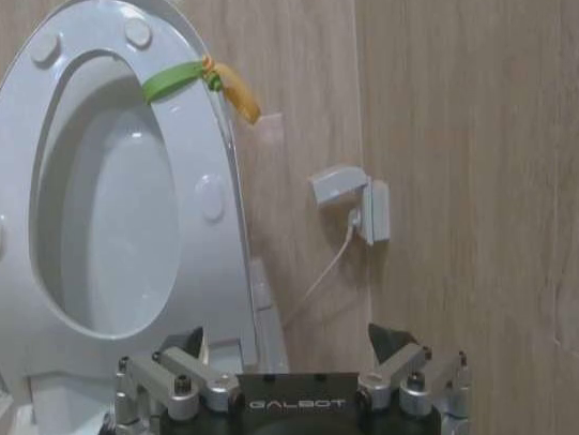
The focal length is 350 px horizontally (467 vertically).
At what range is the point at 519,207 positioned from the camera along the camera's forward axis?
42.9cm

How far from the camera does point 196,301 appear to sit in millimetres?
459

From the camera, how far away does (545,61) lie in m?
0.376

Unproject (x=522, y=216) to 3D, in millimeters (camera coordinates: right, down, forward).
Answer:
(279, 0, 424)

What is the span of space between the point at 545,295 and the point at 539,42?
0.681ft

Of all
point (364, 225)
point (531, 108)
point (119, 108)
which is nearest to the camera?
point (531, 108)

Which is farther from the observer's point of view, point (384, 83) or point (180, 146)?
point (384, 83)

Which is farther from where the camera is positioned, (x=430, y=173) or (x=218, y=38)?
(x=218, y=38)

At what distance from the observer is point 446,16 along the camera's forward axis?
1.796 ft

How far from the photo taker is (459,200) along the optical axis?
1.808 ft

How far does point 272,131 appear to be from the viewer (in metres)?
0.830

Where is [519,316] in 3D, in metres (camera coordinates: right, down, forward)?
(0.288, 0.093, 0.441)

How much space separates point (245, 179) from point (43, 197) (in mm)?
433

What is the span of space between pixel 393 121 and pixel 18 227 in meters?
0.697

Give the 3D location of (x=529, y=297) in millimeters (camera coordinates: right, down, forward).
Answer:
(287, 72, 423)

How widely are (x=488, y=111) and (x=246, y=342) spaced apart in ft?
1.307

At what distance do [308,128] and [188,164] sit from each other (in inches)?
16.91

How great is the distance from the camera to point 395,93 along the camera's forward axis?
2.471ft

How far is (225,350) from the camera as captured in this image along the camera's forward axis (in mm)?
473

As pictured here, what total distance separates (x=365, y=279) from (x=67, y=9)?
701 millimetres

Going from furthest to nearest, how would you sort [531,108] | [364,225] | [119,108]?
[364,225]
[119,108]
[531,108]

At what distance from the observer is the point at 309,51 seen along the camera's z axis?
834 millimetres

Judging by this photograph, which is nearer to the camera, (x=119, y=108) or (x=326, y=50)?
(x=119, y=108)
